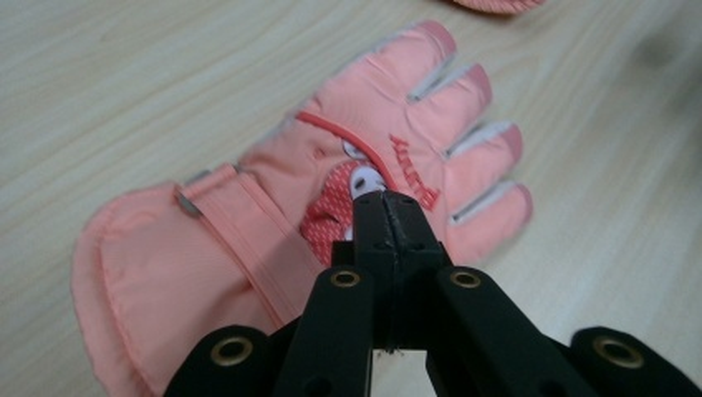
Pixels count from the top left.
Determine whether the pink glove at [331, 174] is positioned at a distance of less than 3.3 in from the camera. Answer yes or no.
No
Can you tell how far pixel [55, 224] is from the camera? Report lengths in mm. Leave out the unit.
161
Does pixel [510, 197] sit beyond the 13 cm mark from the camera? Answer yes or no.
Yes
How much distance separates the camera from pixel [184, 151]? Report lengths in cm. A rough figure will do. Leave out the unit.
18
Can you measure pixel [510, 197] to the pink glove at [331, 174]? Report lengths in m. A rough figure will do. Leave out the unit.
0.09
